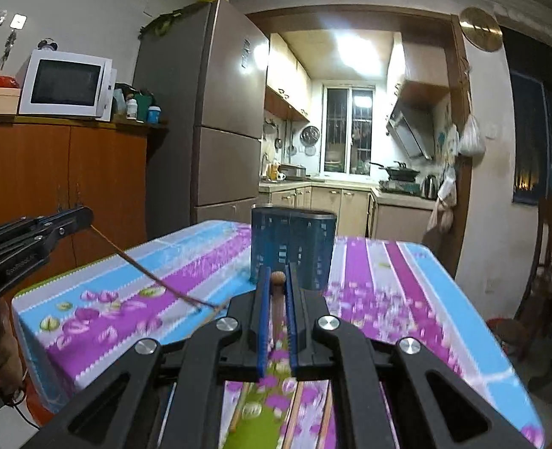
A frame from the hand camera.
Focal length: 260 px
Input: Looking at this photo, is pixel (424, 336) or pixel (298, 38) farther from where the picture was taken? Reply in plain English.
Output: That's pixel (298, 38).
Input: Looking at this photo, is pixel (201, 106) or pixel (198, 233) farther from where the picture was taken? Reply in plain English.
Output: That's pixel (201, 106).
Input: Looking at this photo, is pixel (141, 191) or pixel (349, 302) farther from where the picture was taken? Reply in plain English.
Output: That's pixel (141, 191).
